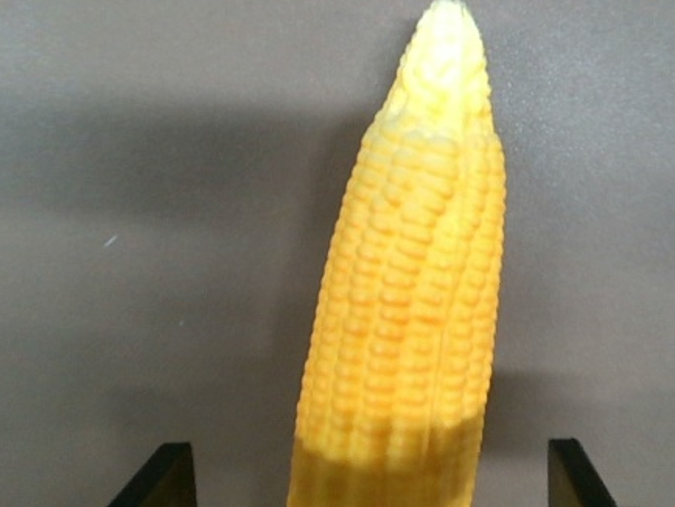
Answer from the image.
how should u move the fingers to reach the corn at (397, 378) (side, height, depth)
Answer in centimetres.
0.7 cm to the right, 3.0 cm up, 2.6 cm back
